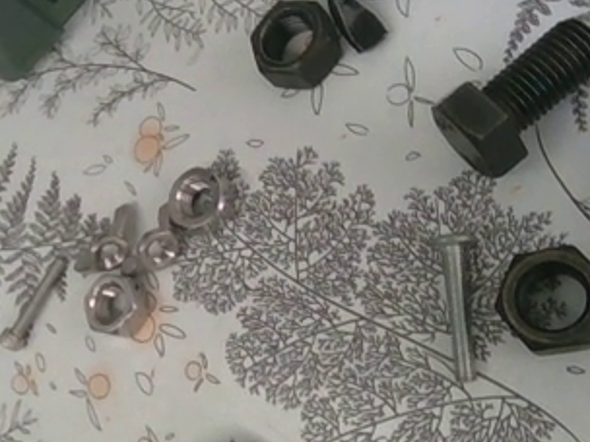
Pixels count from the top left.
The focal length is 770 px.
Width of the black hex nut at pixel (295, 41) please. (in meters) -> 0.026 m wide.
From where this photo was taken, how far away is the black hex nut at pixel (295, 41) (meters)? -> The camera is 0.235 m from the black hex nut at pixel (295, 41).
